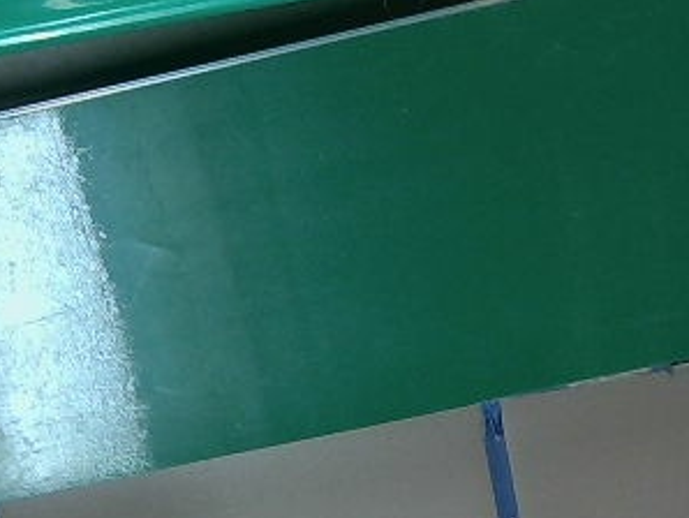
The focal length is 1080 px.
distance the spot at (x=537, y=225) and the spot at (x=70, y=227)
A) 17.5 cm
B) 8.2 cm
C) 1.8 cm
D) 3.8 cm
A
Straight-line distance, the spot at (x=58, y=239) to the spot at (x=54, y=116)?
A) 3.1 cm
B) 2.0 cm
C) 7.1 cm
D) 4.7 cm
D
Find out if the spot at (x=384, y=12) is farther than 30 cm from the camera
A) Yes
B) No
A
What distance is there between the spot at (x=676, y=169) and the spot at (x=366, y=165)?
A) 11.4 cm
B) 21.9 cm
A
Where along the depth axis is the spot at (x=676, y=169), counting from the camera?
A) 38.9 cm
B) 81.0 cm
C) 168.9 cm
A
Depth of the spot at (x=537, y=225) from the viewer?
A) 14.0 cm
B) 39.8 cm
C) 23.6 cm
B
